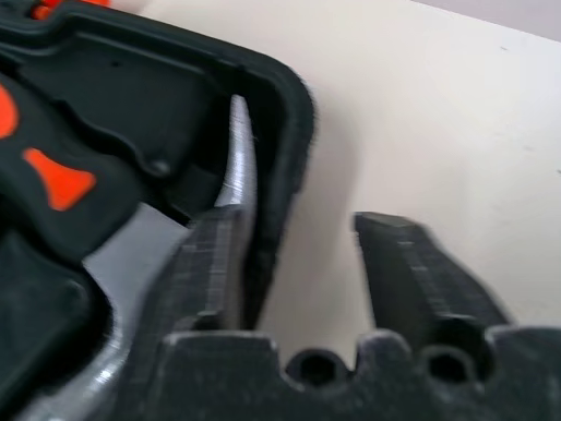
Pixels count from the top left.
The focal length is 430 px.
Based on this photo, what's the distance between the surface at column 182, row 112 and the surface at column 14, row 215?
[A] 0.060 m
[B] 0.086 m
Answer:
A
Of the surface at column 182, row 112 and the surface at column 165, row 278, which has the smaller depth?
[A] the surface at column 182, row 112
[B] the surface at column 165, row 278
Answer:
B
I need to know which is nearer the camera, the surface at column 413, row 244 or the surface at column 14, row 215.
[A] the surface at column 413, row 244
[B] the surface at column 14, row 215
Answer:
A
